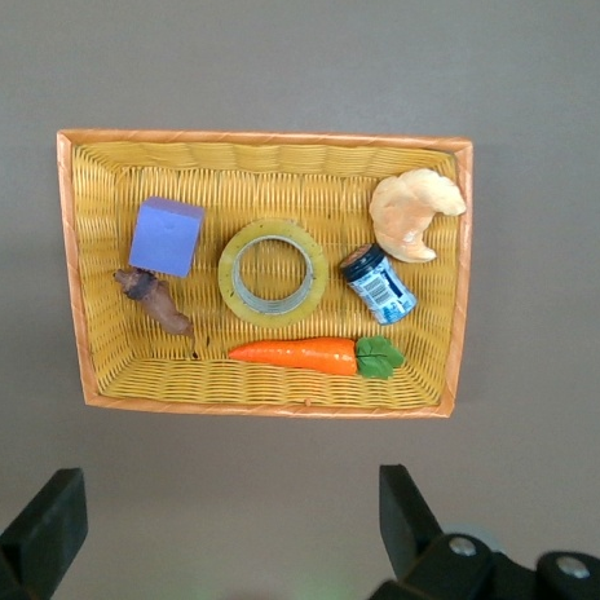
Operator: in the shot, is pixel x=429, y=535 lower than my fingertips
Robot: yes
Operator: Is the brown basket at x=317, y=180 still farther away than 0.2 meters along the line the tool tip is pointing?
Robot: yes
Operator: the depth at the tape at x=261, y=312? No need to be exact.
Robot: 0.52 meters
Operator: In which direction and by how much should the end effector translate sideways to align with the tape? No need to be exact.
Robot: right 0.01 meters
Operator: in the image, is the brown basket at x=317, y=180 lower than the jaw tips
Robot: no
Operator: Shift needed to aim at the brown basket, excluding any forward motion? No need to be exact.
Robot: right 0.07 meters, then up 0.13 meters
